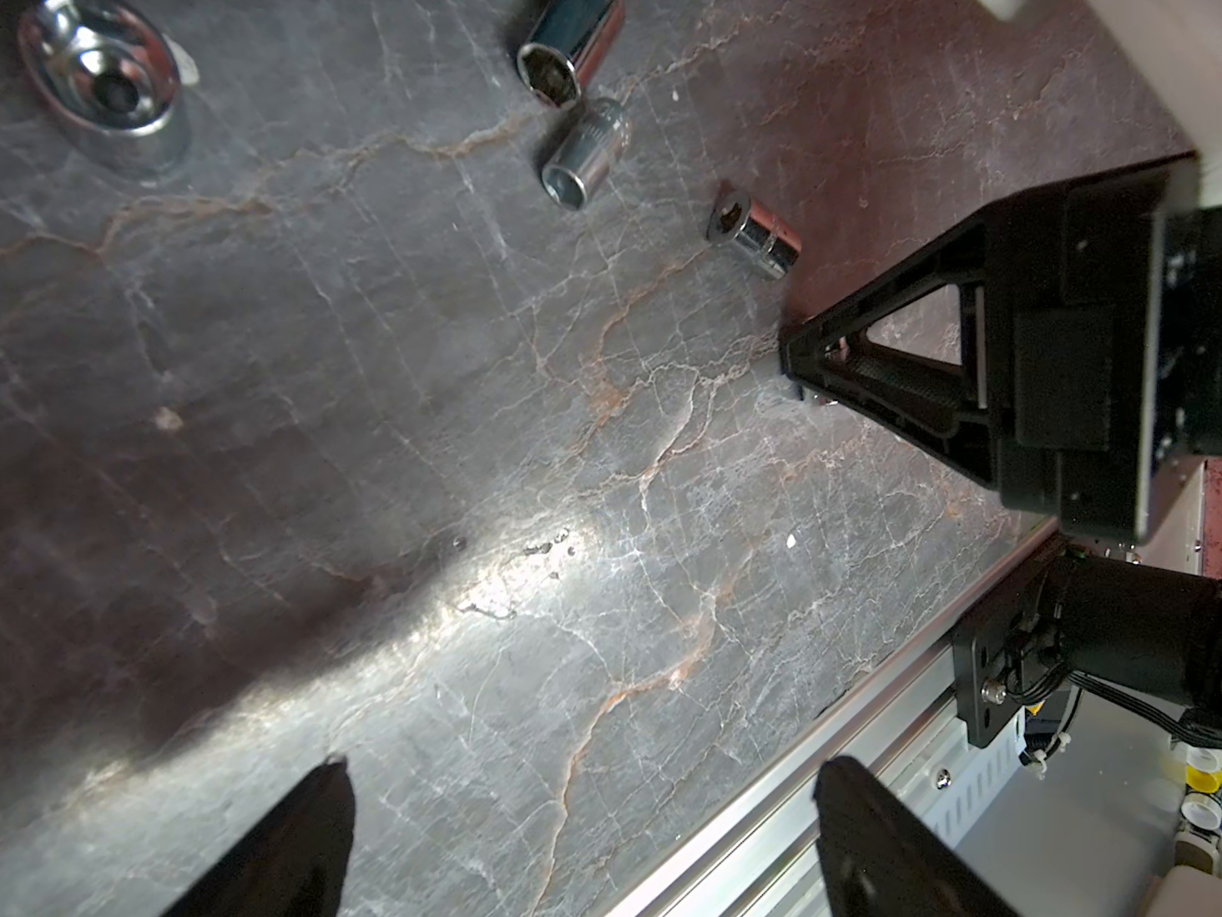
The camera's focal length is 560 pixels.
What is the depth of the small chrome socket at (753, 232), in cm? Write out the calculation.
Actual size ≈ 3.1 cm
Edges: (713, 209), (798, 258)
Size in the image = sqrt((798 - 713)^2 + (258 - 209)^2) = 98 px
Distance from the camera = focal length * actual size / size in the image = 560 * 3.1 / 98 = 17.7 cm
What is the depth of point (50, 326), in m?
0.10
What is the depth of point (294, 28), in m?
0.12
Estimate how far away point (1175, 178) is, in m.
0.10
